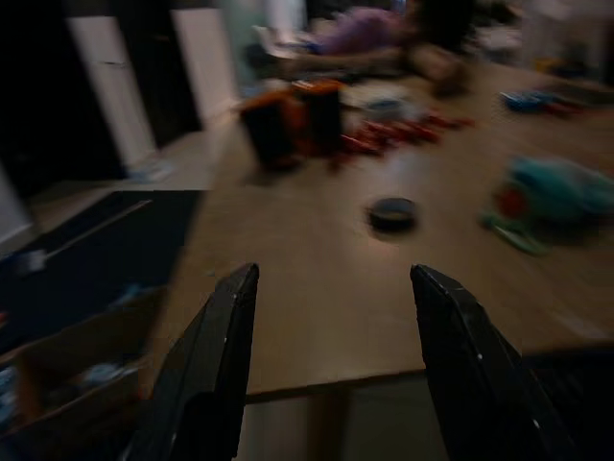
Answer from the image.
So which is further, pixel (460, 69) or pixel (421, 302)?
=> pixel (460, 69)
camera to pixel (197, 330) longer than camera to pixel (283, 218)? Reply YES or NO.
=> NO
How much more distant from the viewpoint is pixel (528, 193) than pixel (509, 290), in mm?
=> 57 millimeters
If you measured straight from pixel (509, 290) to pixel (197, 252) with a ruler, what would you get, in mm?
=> 261 millimeters
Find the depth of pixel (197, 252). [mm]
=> 365 millimeters
